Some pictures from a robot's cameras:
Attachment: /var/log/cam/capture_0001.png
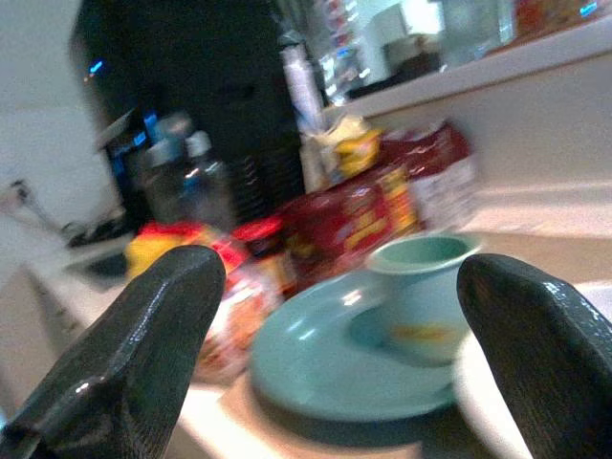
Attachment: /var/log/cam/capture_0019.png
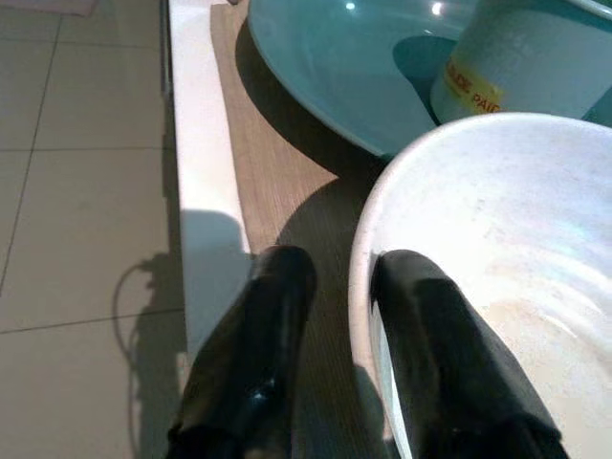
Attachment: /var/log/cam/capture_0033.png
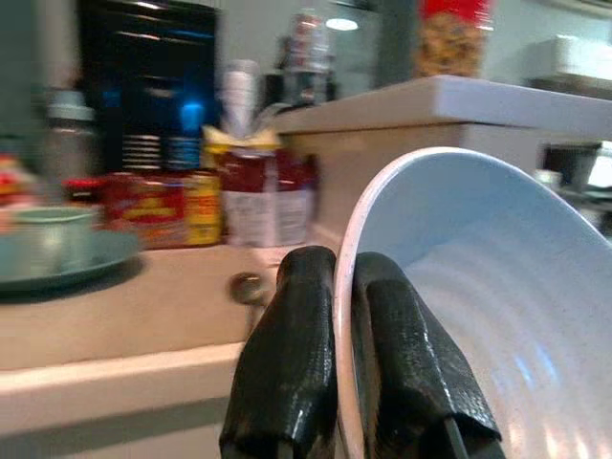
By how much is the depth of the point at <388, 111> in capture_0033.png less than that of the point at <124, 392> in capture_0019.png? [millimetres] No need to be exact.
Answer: 332
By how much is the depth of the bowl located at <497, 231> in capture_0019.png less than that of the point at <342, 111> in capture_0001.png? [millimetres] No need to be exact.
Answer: 613
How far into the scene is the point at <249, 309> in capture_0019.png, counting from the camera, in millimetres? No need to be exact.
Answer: 70
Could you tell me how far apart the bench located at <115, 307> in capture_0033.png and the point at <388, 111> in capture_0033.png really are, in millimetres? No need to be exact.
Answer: 347
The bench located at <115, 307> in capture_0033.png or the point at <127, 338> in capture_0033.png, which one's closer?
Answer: point at <127, 338> in capture_0033.png
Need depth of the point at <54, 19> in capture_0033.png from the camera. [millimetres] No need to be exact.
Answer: 812
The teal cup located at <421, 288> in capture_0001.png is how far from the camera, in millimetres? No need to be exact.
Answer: 277
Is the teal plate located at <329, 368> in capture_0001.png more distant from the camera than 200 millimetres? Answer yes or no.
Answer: yes
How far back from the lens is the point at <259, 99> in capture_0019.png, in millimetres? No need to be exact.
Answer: 204
